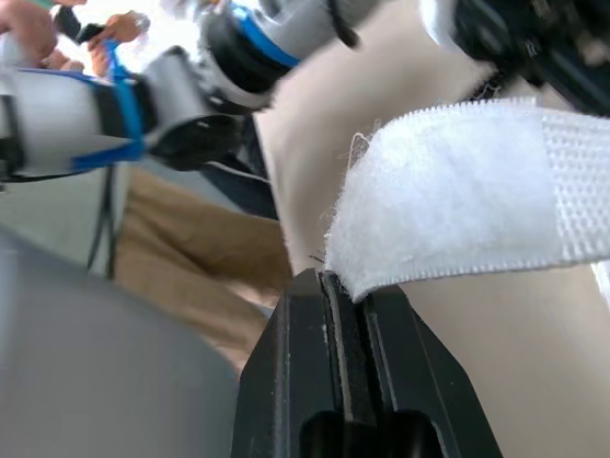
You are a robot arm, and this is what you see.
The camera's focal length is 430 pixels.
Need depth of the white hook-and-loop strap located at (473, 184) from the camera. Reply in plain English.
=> The depth is 6.5 cm.
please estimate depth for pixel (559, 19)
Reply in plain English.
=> The camera is 14.1 cm from pixel (559, 19).
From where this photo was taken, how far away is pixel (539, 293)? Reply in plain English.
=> Roughly 17.4 cm from the viewpoint.
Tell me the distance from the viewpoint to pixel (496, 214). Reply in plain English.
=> That's 6.3 cm.
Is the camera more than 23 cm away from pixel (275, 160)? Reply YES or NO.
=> YES
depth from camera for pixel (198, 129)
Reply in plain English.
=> That's 28.0 cm.
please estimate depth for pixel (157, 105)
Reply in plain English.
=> It's roughly 27.7 cm from the lens.
